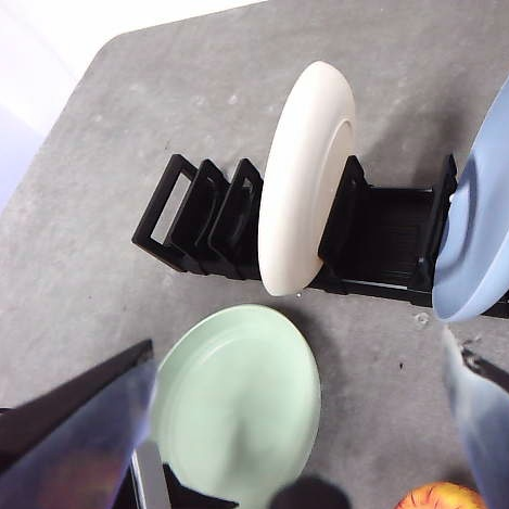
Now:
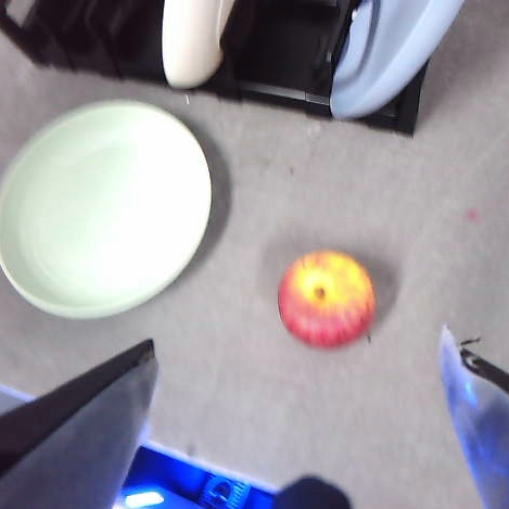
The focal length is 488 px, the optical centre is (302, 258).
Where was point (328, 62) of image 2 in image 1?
[423, 261]
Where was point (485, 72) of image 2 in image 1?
out of view
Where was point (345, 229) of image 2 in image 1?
hidden
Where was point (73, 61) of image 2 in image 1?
[205, 269]
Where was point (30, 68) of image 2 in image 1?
[173, 277]
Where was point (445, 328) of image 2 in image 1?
out of view
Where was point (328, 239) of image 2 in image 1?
[446, 446]
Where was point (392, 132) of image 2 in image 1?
[507, 317]
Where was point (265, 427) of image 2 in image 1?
out of view
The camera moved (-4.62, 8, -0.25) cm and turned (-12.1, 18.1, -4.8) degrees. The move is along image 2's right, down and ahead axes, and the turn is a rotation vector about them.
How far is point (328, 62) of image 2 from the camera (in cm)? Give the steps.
Same point in image 1: (423, 261)
Lens distortion: small
Corrected for the turn = (423, 261) rotated by (12.1, -18.1, 4.8) degrees = (271, 161)
Disparity in y = 161 - 62 = 99 px
Pixels from centre = 161 - 258 = -97 px
Depth = (focal length * move down - pixels from centre * move ahead) / disparity = (488 * 8 - (-97) * (-0.25)) / 99 = (3904 - 24.25) / 99 = 3879.75 / 99 = 39.2 cm
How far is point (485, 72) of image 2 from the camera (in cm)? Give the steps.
Same point in image 1: out of view, so can't triangulate
Depth by eye ~ 43.4 cm
